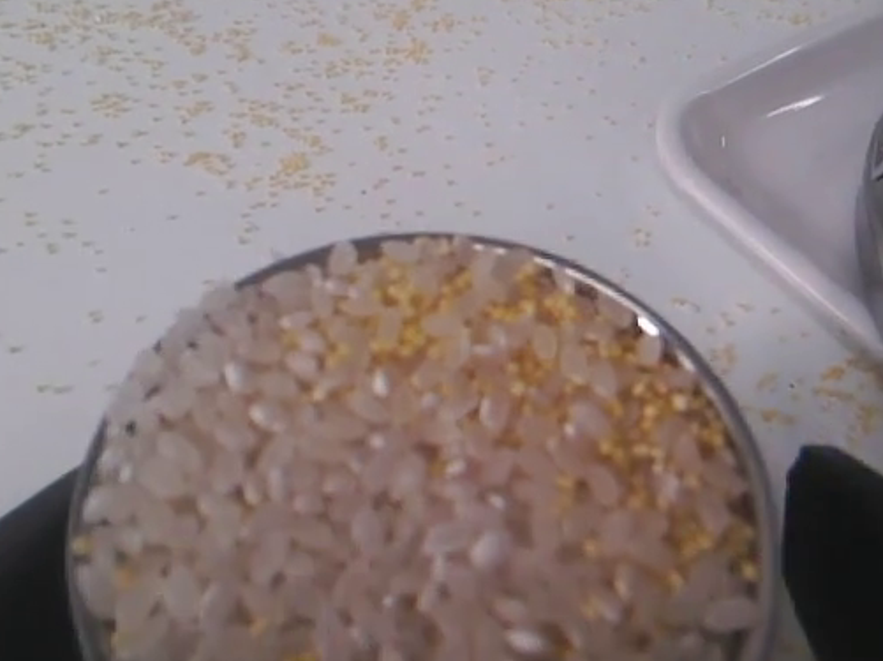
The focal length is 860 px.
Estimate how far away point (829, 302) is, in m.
0.20
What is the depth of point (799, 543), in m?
0.11
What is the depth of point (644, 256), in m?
0.21
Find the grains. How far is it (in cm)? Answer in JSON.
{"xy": [422, 496], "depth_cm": 8.3}
